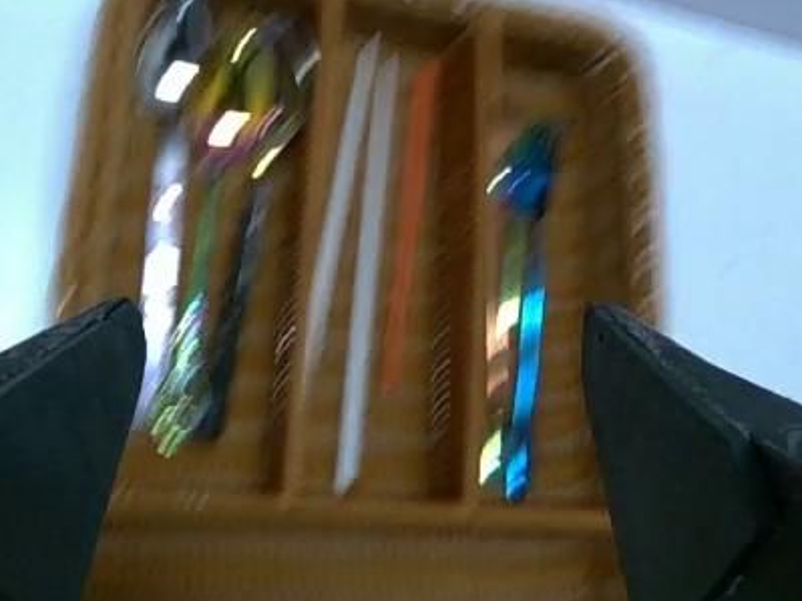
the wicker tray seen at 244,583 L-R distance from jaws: left by 6.0 cm
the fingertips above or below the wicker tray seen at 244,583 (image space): above
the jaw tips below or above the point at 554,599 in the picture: above
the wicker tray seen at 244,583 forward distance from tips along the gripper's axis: 1.9 cm
